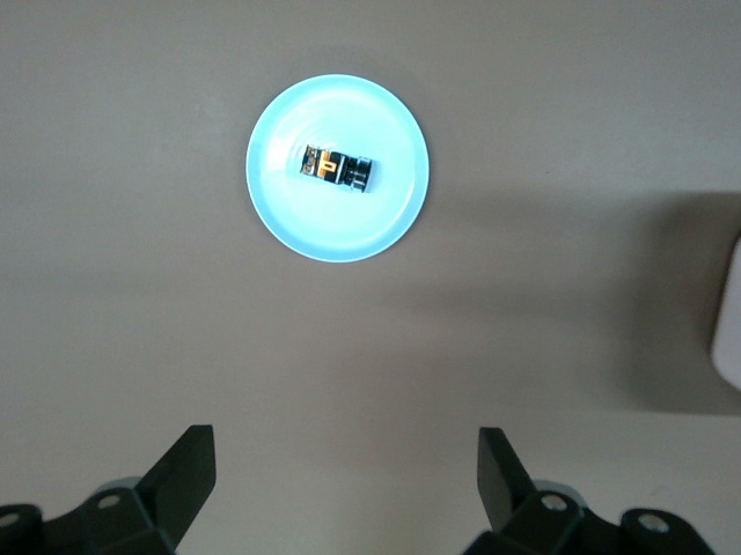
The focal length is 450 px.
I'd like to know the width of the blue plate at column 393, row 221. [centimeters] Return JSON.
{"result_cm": 18.6}
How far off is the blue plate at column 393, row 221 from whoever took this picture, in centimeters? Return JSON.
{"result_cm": 47.5}
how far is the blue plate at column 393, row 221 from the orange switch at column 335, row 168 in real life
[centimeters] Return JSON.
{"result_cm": 8.4}
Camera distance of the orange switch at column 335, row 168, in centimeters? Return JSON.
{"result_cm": 43.4}
